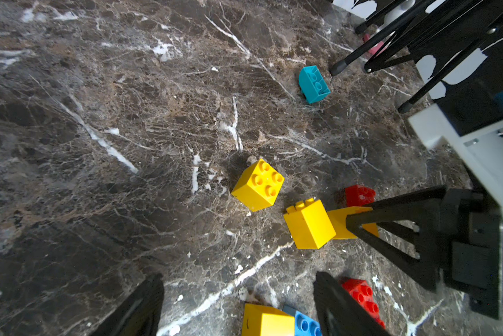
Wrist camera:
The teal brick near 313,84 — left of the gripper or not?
Nope.

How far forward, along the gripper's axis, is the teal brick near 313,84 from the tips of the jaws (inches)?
10.2 inches.

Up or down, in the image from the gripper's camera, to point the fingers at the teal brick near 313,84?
Up.

